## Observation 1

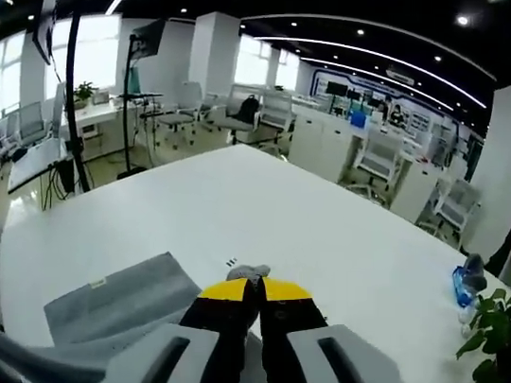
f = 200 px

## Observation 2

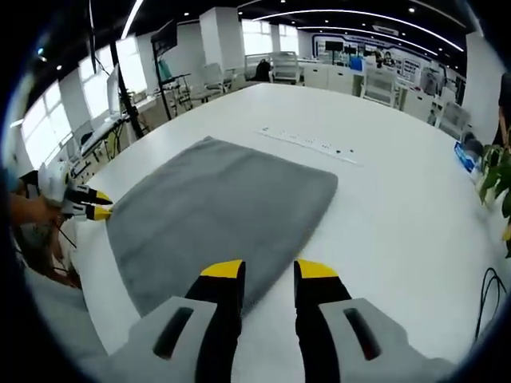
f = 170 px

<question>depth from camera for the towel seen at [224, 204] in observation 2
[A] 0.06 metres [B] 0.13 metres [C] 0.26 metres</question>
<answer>C</answer>
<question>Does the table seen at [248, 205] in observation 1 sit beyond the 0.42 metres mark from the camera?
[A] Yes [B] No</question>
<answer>A</answer>
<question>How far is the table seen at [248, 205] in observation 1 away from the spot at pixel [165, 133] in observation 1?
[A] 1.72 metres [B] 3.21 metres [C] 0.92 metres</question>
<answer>B</answer>
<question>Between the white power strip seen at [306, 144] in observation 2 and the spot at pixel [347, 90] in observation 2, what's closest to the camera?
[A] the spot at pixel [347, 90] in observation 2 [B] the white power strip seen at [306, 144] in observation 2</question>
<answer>B</answer>
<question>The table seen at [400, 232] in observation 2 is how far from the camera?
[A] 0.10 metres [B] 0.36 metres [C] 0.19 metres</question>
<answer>C</answer>
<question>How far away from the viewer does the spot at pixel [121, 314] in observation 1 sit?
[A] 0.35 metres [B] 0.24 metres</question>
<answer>B</answer>
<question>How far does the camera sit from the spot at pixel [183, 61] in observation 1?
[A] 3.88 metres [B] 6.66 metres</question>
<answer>A</answer>
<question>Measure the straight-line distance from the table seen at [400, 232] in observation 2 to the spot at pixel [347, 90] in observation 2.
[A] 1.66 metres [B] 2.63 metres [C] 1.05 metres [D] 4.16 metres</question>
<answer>B</answer>
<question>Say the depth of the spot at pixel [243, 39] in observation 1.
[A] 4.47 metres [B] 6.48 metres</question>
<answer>A</answer>
